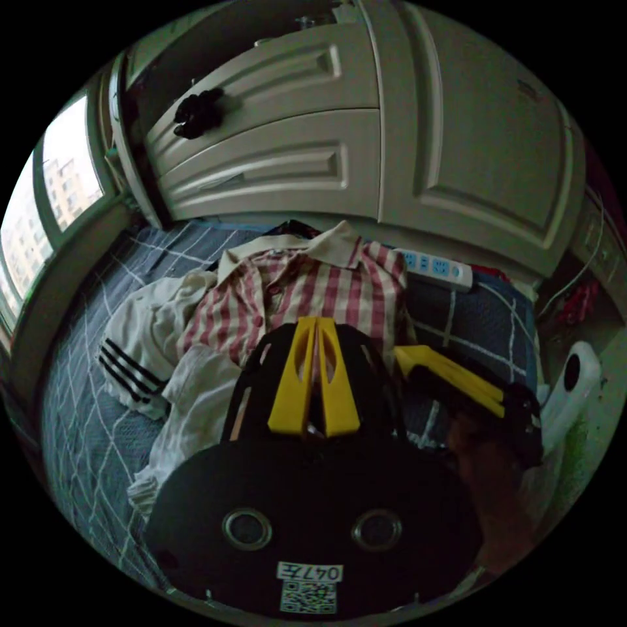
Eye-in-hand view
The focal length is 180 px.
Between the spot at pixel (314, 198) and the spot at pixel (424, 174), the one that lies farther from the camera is the spot at pixel (314, 198).
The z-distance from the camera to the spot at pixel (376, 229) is 479 millimetres.
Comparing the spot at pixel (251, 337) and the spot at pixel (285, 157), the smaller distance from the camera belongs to the spot at pixel (251, 337).
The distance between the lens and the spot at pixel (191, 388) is 195 millimetres.
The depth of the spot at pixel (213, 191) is 574 millimetres.
